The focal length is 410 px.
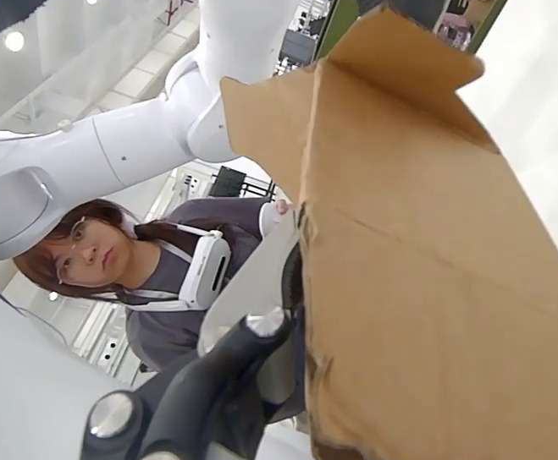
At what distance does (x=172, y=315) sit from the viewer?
2.728 ft

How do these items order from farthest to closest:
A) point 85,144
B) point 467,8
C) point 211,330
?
point 467,8 → point 85,144 → point 211,330

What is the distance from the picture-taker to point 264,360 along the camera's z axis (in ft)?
0.271

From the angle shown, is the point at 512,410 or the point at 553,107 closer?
the point at 512,410

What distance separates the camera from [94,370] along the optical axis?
42.1 centimetres

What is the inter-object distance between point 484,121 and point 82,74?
597.0 centimetres

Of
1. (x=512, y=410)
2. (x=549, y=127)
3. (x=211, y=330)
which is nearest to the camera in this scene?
(x=512, y=410)

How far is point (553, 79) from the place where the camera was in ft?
1.097

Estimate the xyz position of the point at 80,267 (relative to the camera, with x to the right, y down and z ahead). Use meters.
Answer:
(-0.380, 0.070, 0.818)

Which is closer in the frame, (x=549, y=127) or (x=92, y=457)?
(x=92, y=457)

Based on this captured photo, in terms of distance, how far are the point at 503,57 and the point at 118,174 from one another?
0.475 m

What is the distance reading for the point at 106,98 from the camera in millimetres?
5676

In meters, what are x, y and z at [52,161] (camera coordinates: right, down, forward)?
(-0.253, -0.076, 0.470)

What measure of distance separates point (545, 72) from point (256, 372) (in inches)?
16.27

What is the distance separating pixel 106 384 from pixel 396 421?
417 millimetres

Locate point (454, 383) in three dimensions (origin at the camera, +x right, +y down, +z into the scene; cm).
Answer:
(2.9, 2.6, 6.6)

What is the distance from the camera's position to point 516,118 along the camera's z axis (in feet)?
1.257

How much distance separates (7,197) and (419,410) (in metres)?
0.521

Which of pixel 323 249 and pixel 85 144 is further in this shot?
pixel 85 144

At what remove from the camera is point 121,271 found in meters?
0.850

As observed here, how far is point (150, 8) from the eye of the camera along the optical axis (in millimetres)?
5770

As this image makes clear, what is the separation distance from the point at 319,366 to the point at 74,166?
1.589ft

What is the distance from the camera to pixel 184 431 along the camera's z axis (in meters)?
0.067
